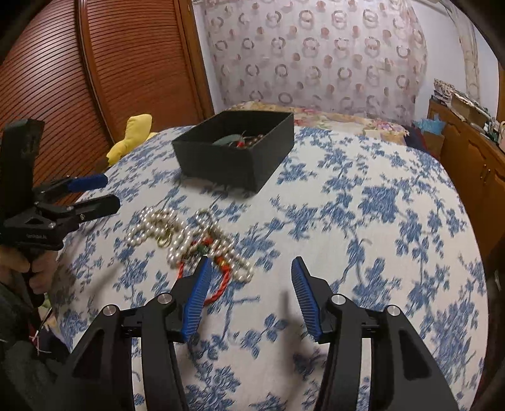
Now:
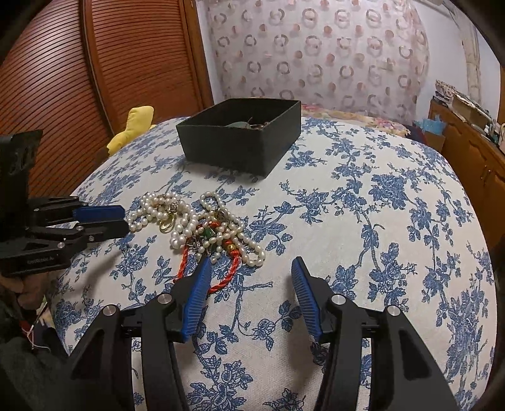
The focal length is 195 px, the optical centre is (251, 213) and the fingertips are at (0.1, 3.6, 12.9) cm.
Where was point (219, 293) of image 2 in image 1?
[211, 306]
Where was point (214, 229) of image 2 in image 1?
[207, 246]
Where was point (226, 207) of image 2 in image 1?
[219, 224]
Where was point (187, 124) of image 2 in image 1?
[182, 141]
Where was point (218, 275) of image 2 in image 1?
[211, 289]
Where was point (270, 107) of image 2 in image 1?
[264, 118]
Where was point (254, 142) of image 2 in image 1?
[245, 160]
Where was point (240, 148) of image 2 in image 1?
[232, 165]
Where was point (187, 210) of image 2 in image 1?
[183, 226]
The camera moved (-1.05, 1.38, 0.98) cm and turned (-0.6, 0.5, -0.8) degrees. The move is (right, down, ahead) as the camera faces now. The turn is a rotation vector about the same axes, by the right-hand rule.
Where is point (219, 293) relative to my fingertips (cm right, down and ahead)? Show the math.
In image 1: (211, 306)
Lens distortion: too large to triangulate
Depth by eye: about 12.8 cm
Right of the camera: about -2.3 cm
Down from the camera: about 5.6 cm
Offset = (right, down, depth) - fingertips = (-2.3, 5.6, 12.8) - (0.1, 3.6, 12.9) = (-2.4, 2.0, -0.1) cm
Between the fingers? no
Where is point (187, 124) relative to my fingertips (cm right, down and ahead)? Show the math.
In image 1: (182, 141)
Lens distortion: too large to triangulate
Depth by eye: about 24.0 cm
Right of the camera: about -8.9 cm
Down from the camera: about -12.3 cm
Offset = (right, down, depth) - fingertips = (-8.9, -12.3, 24.0) - (0.1, 3.6, 12.9) = (-9.0, -15.9, 11.1) cm
Between the fingers? no
